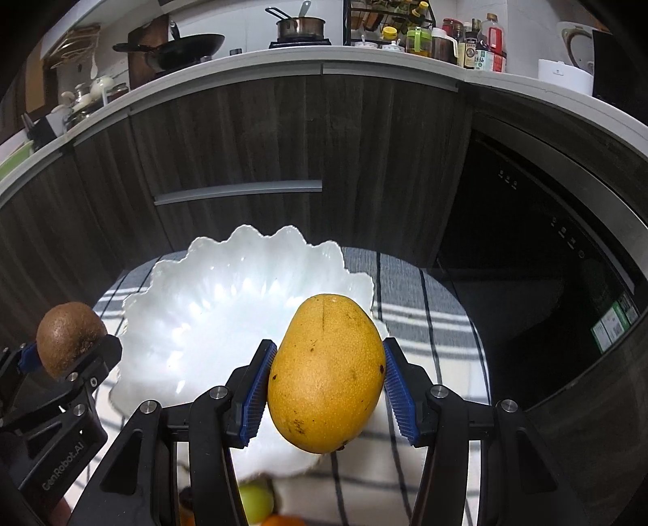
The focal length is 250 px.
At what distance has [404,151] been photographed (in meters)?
0.60

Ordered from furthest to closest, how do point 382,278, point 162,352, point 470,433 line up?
point 382,278 → point 162,352 → point 470,433

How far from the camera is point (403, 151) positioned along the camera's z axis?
603mm

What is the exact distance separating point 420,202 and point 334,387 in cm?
74.9

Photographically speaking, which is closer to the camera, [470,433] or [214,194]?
[470,433]

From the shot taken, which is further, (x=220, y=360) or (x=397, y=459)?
(x=220, y=360)

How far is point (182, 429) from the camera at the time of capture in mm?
59

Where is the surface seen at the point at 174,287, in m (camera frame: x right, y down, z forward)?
(-0.193, 0.011, 0.272)

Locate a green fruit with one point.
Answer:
[256,502]

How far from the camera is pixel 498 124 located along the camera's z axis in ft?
1.25

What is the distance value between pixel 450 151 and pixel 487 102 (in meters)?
0.20

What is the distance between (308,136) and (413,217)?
41.4 centimetres

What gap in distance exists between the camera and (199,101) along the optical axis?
1.562 ft

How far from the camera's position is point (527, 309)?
0.37 meters

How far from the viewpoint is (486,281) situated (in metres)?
0.53

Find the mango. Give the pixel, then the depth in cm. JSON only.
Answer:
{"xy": [327, 372], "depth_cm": 8.7}

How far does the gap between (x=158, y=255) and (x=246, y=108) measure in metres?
0.69

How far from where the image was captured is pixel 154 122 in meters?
0.49

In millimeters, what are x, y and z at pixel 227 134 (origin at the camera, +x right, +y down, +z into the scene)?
(-274, -393, 558)
